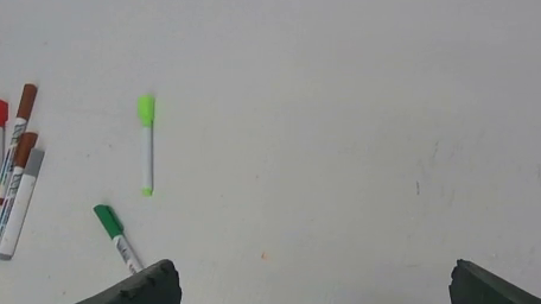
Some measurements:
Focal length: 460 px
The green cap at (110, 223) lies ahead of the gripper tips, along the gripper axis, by 20.0cm.
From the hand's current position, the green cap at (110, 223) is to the left.
